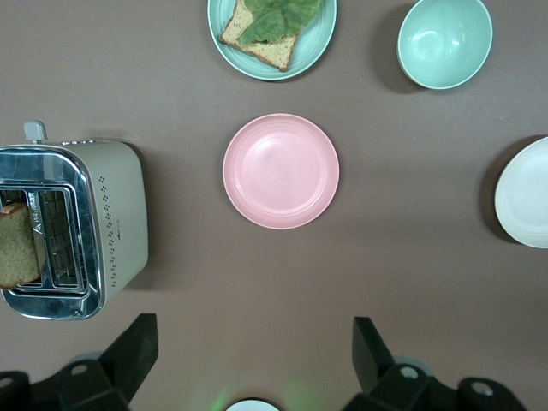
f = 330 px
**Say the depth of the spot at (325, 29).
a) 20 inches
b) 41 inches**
a) 20 inches

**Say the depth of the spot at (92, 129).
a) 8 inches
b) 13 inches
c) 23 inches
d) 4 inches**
c) 23 inches

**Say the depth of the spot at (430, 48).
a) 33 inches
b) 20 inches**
b) 20 inches

